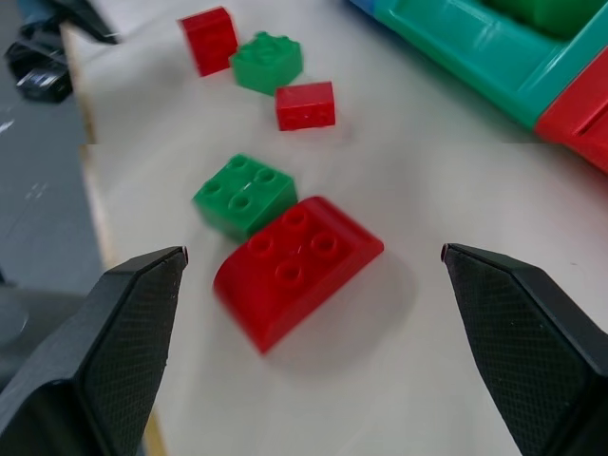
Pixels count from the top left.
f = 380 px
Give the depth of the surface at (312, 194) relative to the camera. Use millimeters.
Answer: 178 millimeters.
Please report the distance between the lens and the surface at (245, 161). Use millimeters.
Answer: Its depth is about 166 millimeters.
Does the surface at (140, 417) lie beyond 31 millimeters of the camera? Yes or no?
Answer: Yes.
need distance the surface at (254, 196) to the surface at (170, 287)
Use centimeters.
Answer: Looks like 7.0 centimeters.
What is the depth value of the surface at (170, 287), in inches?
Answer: The camera is 3.6 inches from the surface at (170, 287).
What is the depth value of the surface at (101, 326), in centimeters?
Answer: That's 6.1 centimeters.
